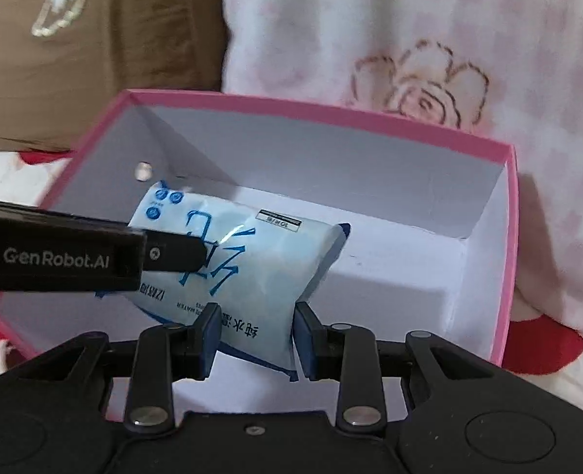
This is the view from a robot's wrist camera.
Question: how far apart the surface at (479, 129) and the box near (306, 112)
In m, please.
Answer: About 0.111 m apart.

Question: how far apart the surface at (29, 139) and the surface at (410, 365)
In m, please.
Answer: About 0.515 m apart.

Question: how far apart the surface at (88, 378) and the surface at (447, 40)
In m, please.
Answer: About 0.235 m apart.

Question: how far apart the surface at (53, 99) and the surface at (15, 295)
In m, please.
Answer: About 0.268 m apart.

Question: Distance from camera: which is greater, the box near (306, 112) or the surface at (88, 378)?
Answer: The box near (306, 112) is more distant.

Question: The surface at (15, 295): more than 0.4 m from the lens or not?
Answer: no

